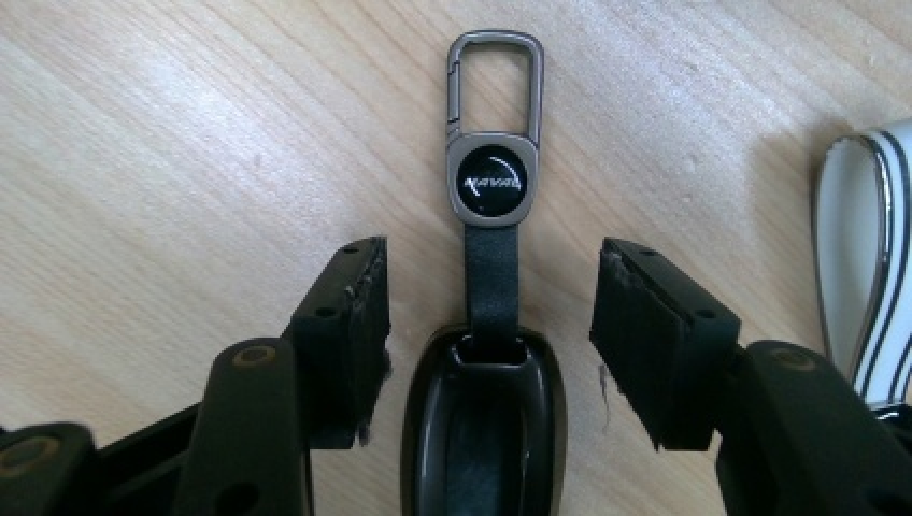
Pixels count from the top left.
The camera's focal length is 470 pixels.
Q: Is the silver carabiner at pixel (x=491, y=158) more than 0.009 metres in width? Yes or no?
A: yes
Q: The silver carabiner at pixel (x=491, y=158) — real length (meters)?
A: about 0.043 metres
